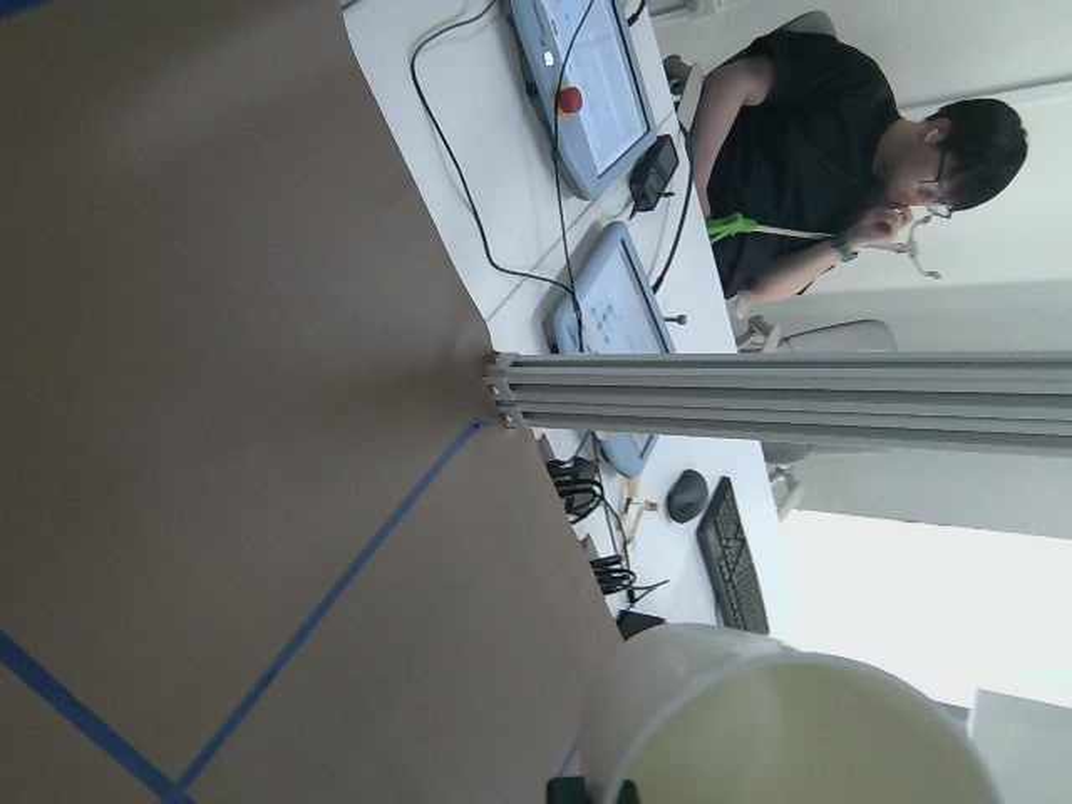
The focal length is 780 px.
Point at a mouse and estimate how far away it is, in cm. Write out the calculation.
Pixel: (687, 498)
Opposite edges: (675, 521), (699, 473)
Size in pixels = √((699 − 675)² + (521 − 473)²) = 54 px
Actual size ≈ 9.0 cm
Depth = focal length × actual size / size in pixels = 780 × 9.0 / 54 = 130.0 cm
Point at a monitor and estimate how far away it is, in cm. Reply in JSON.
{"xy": [608, 133], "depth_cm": 98.0}
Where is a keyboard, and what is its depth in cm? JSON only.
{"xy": [721, 535], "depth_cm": 136.5}
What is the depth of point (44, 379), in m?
0.392
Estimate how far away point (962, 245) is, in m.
2.356
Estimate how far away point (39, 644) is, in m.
0.394
